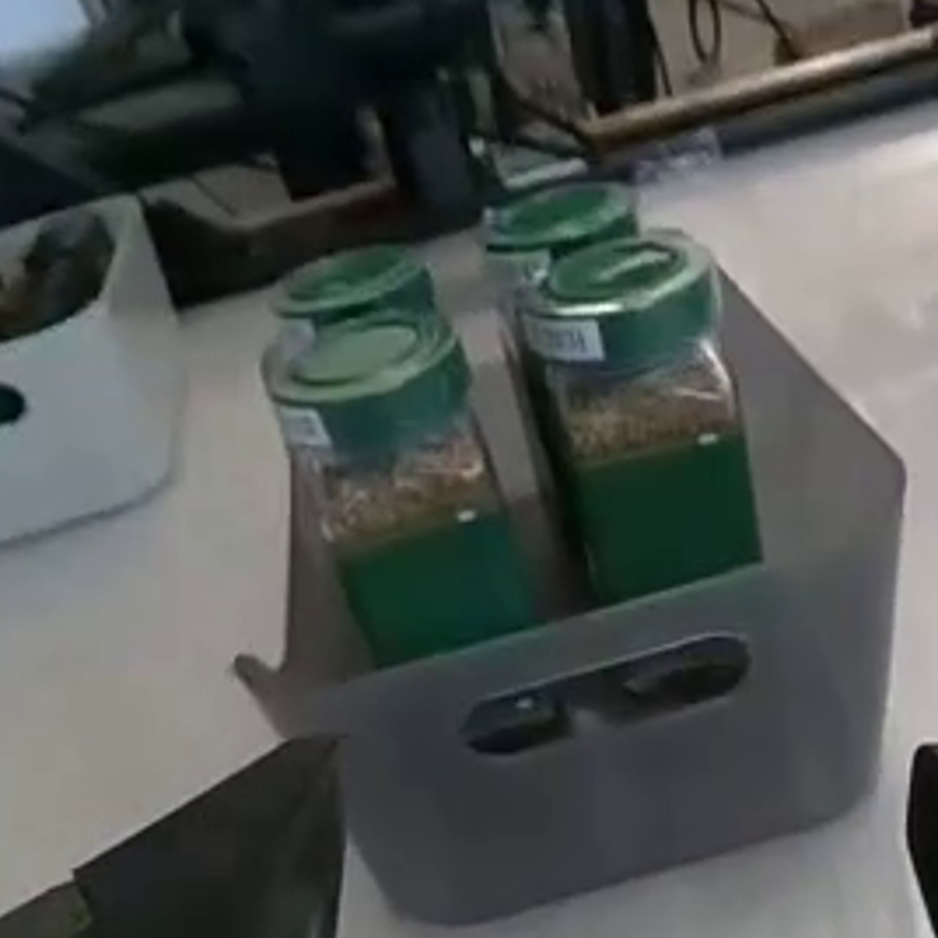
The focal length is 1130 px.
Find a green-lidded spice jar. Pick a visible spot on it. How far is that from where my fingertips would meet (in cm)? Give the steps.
Where the fingertips would meet: at (628, 783), depth ≈ 10.9 cm
Green-lidded spice jar: at (621, 309), depth ≈ 24.9 cm
Ahead = object depth − fingertip depth = 24.9 − 10.9 = 14.0 cm
Right of the fingertips ≈ 1.2 cm
Down from the fingertips ≈ -8.0 cm
Straight-line distance = √(ahead² + right² + down²) = √(14.0² + 1.2² + (-8.0)²) = 16.2 cm
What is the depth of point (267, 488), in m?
0.460
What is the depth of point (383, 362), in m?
0.253
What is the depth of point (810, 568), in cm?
21.2
